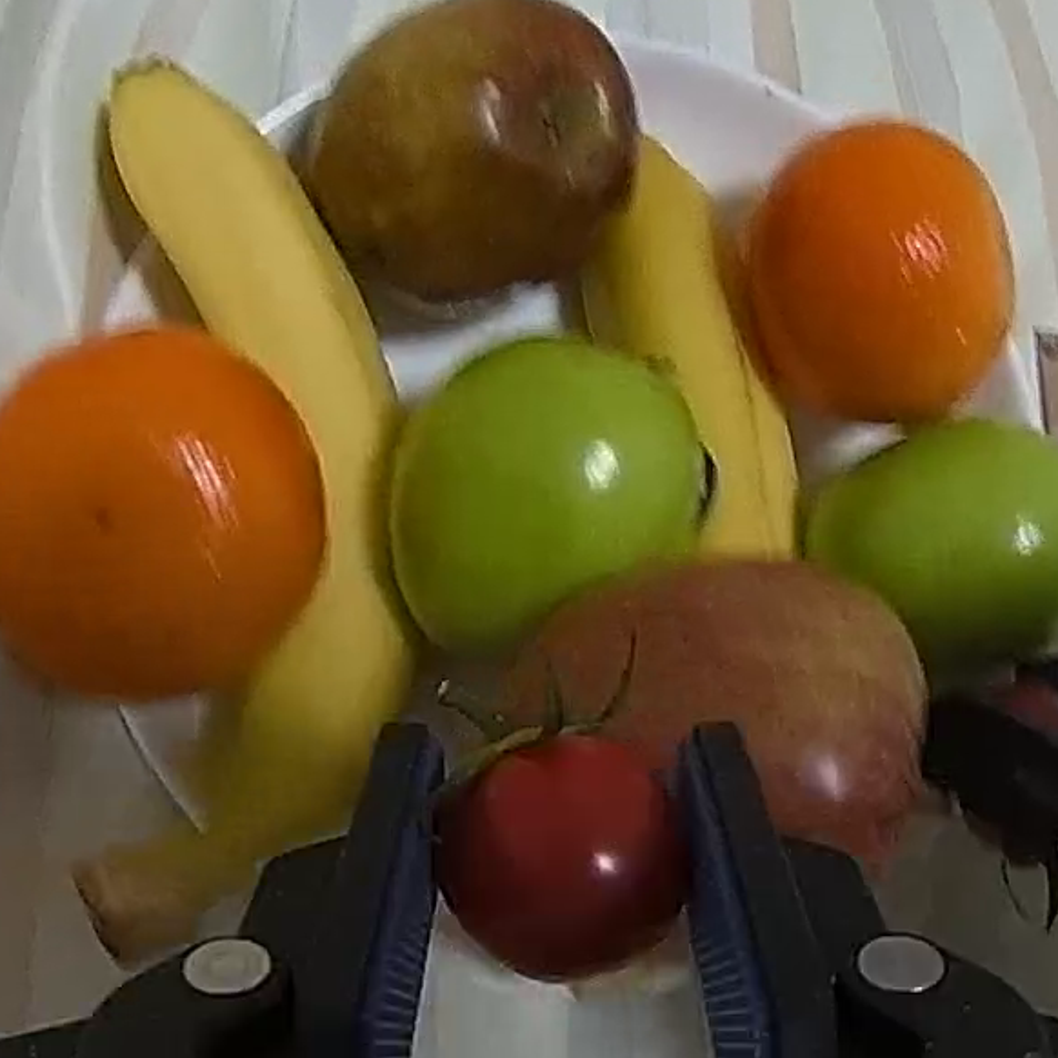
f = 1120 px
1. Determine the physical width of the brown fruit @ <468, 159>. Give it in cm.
6.4 centimetres.
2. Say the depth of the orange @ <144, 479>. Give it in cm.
16.2 centimetres.
